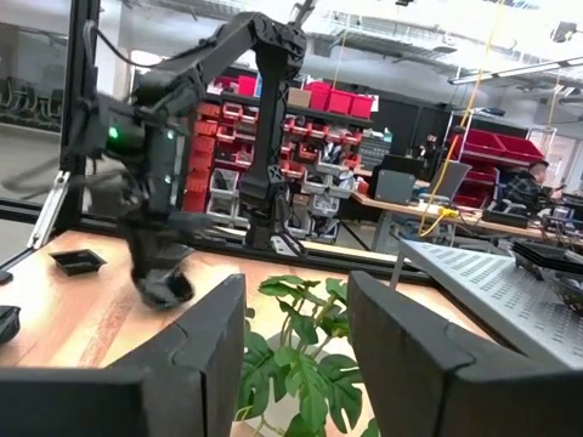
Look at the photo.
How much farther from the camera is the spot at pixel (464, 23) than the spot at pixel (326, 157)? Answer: 1.87 m
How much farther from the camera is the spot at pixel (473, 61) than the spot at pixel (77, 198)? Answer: 3.77 m
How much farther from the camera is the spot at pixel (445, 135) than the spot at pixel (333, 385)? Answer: 4.18 m
